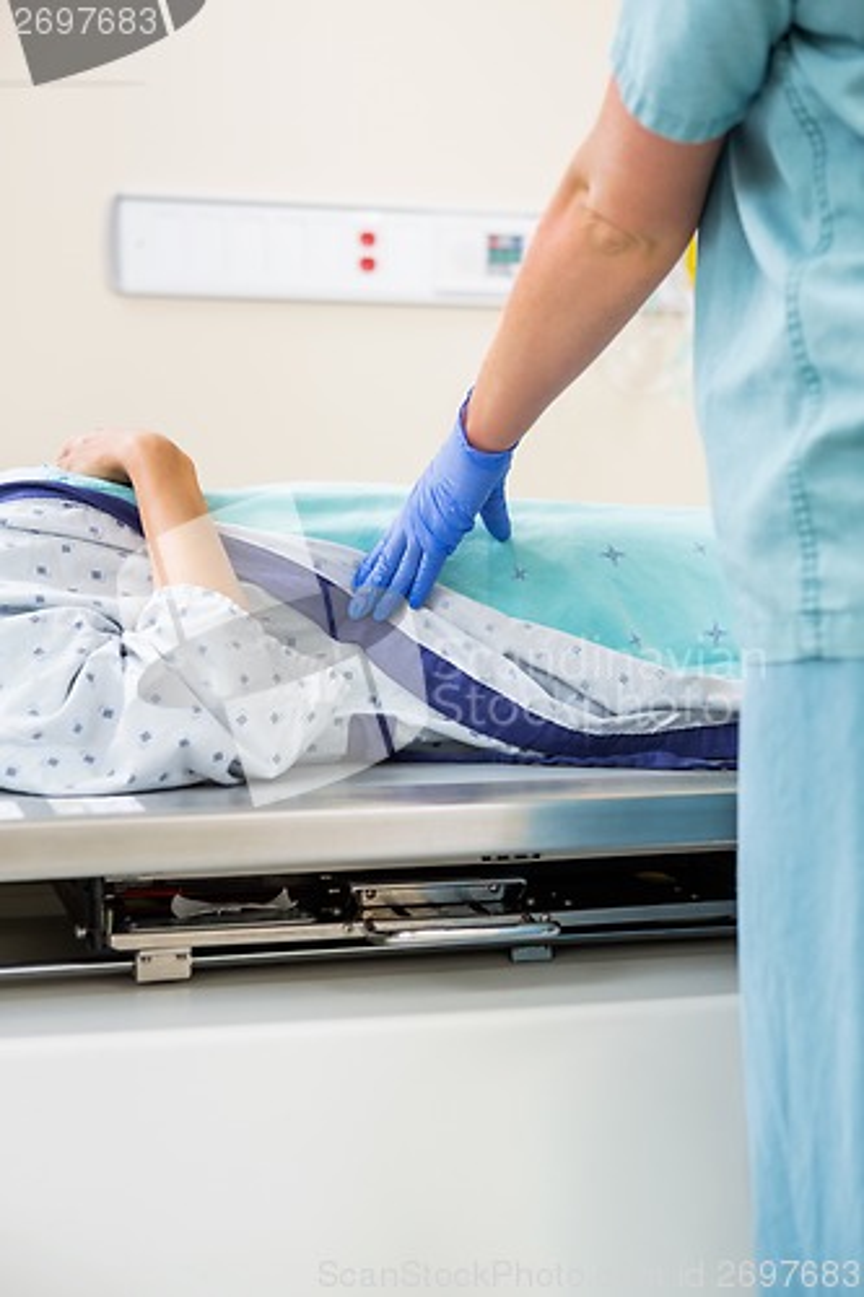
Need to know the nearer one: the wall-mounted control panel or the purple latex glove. The purple latex glove
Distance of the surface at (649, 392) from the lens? 3.87 m
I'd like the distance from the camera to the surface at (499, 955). 2.37 m
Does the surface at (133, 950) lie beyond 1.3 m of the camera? Yes
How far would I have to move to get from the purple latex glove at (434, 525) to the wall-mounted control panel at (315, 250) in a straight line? 1.33 m
